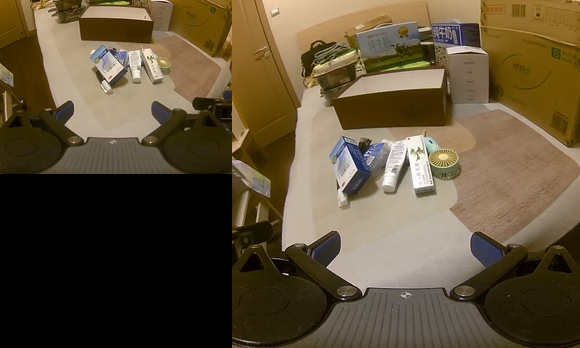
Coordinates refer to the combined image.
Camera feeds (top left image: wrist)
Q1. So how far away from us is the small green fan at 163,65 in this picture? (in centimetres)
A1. Around 44.9cm.

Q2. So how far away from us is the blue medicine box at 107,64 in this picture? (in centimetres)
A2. Around 40.1cm.

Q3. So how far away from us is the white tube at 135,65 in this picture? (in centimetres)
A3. Around 45.1cm.

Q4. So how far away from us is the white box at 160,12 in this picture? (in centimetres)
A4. Around 64.3cm.

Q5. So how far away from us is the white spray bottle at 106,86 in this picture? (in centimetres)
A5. Around 39.3cm.

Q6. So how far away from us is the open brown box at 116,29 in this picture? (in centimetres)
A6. Around 56.7cm.

